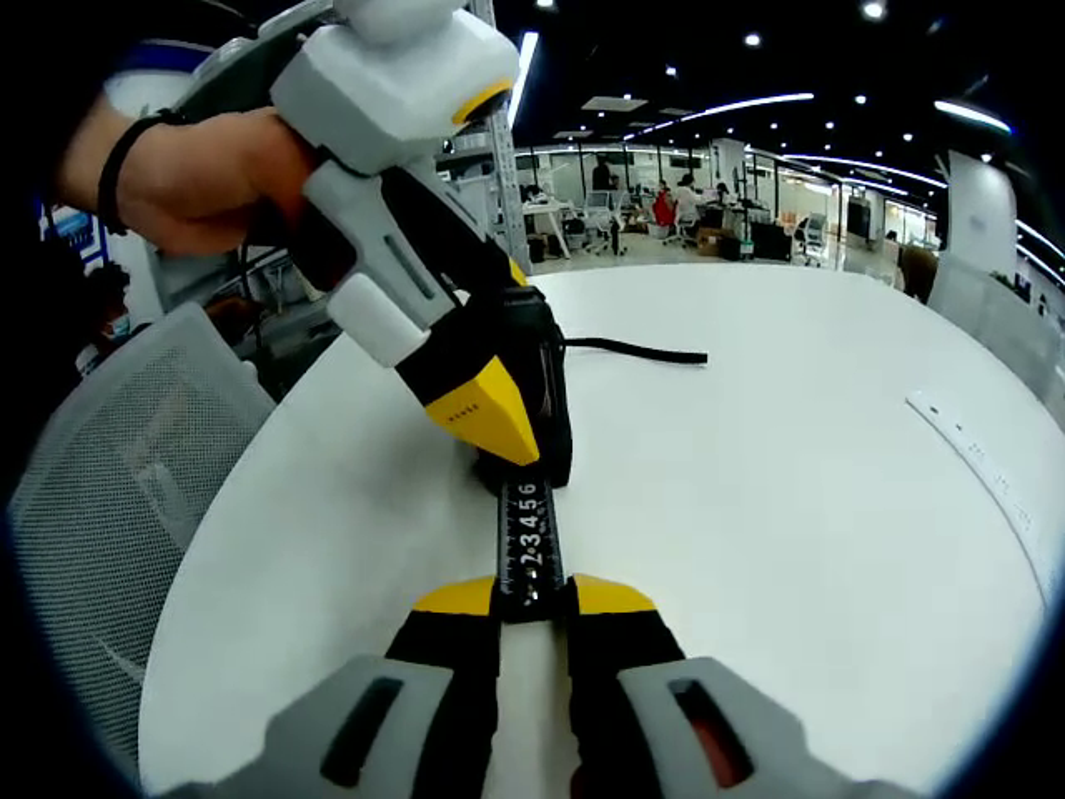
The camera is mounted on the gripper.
Input: Hey, how wide's the black numbered blade, in cm?
Output: 2.3 cm
Input: Looking at this photo, what's the depth of the black numbered blade, in cm?
Output: 11.4 cm
